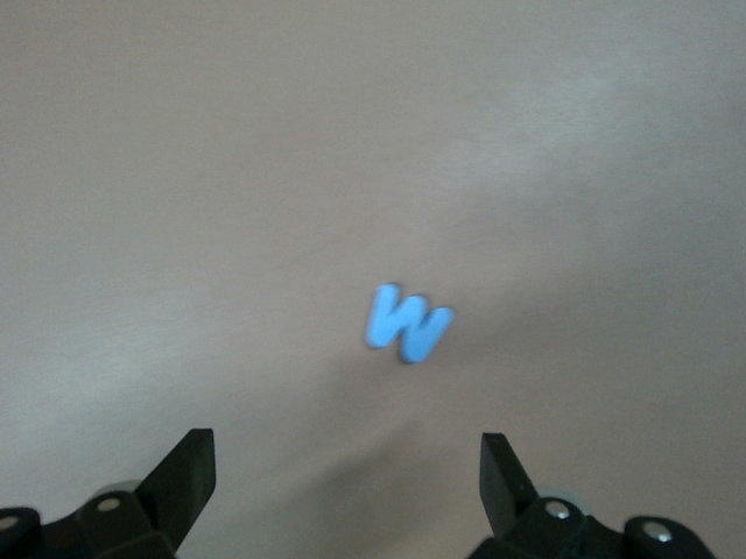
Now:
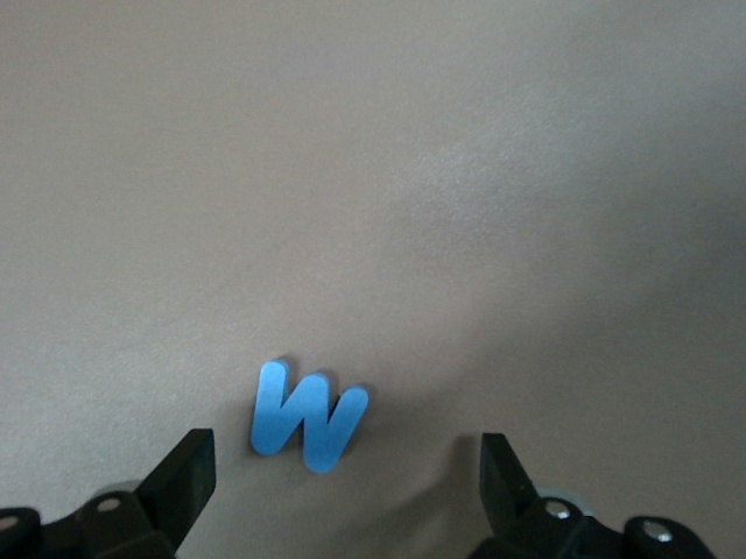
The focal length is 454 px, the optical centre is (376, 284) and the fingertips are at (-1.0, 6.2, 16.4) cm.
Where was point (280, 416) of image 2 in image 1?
[388, 321]
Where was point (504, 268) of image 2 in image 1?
[550, 235]
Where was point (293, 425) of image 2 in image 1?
[397, 328]
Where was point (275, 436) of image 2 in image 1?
[384, 334]
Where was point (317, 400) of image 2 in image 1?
[415, 312]
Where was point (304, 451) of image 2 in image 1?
[404, 346]
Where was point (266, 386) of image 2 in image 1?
[380, 301]
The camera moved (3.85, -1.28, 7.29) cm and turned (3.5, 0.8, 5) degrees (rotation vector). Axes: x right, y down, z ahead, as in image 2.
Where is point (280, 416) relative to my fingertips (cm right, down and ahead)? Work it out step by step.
Same point in image 1: (388, 321)
Lens distortion: small
With the camera's turn undone = (388, 321) rotated by (-3.5, -0.8, -5) degrees = (386, 348)
Disparity in x = 386 - 280 = 106 px
Pixels from centre = 386 - 376 = 10 px
Depth = (focal length · move right - pixels from centre · move ahead) / disparity = (454 · 3.85 - 10 · 7.29) / 106 = (1747.9 - 72.9) / 106 = 1675 / 106 = 15.8 cm
Right of the camera = (x - centre x) · depth / focal length = (280 - 376) · 15.8 / 454 = -3.3 cm
Down from the camera = (y - centre y) · depth / focal length = (416 - 284) · 15.8 / 454 = 4.6 cm
Offset = (right, down, depth) - fingertips = (-3.3, 4.6, 15.8) - (-1.0, 6.2, 16.4) = (-2.3, -1.6, -0.6) cm
Would the fingertips close on that exact spot? maybe
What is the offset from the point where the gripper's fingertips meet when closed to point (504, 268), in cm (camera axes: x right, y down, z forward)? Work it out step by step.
Same point in image 1: (550, 235)
Lens distortion: small
With the camera's turn undone = (550, 235) rotated by (-3.5, -0.8, -5) degrees = (538, 249)
Disparity in x = 538 - 504 = 34 px
Pixels from centre = 538 - 376 = 162 px
Depth = (focal length · move right - pixels from centre · move ahead) / disparity = (454 · 3.85 - 162 · 7.29) / 34 = (1747.9 - 1180.98) / 34 = 566.92 / 34 = 16.7 cm
Right of the camera = (x - centre x) · depth / focal length = (504 - 376) · 16.7 / 454 = 4.7 cm
Down from the camera = (y - centre y) · depth / focal length = (268 - 284) · 16.7 / 454 = -0.6 cm
Offset = (right, down, depth) - fingertips = (4.7, -0.6, 16.7) - (-1.0, 6.2, 16.4) = (5.7, -6.8, 0.3) cm
Would the fingertips close on that exact spot? no
